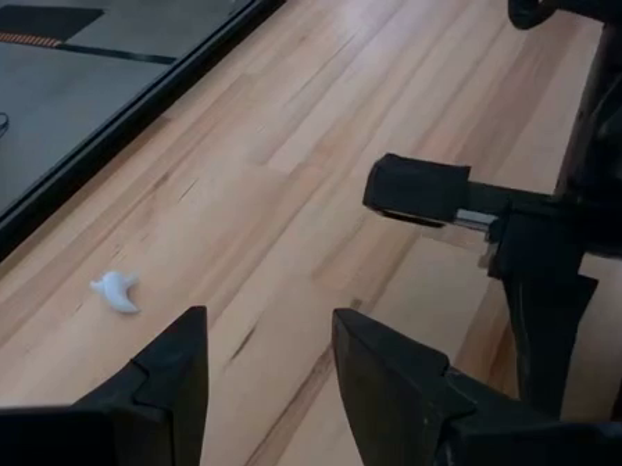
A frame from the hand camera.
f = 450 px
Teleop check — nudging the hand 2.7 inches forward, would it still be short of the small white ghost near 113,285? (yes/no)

Yes

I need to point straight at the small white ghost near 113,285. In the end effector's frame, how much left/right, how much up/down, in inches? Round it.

Left 4 inches; down 2 inches

